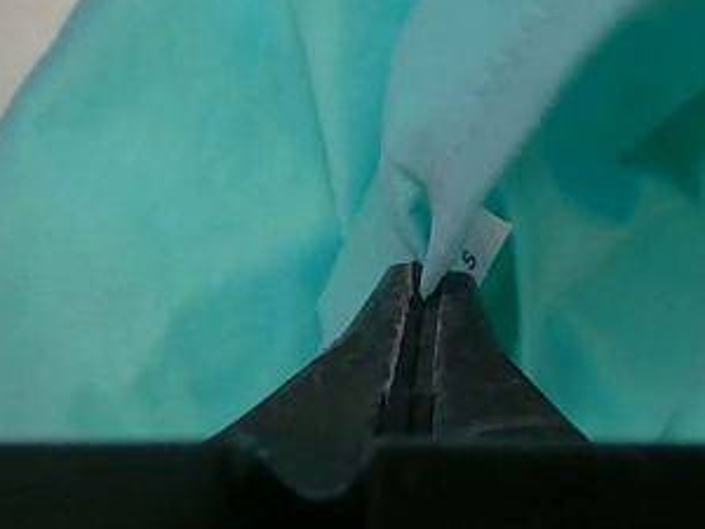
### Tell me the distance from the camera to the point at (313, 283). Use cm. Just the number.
25.6

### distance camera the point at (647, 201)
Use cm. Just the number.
24.5

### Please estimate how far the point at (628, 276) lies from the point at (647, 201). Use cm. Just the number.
2.2

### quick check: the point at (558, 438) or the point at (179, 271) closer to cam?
point at (558, 438)

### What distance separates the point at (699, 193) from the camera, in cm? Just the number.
25.1

